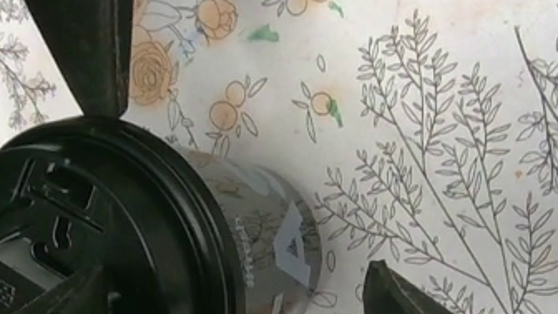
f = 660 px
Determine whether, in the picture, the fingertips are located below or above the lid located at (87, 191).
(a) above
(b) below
b
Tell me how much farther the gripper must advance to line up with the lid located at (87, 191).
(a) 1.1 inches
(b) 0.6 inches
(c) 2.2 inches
b
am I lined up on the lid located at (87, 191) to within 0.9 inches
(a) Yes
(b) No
b
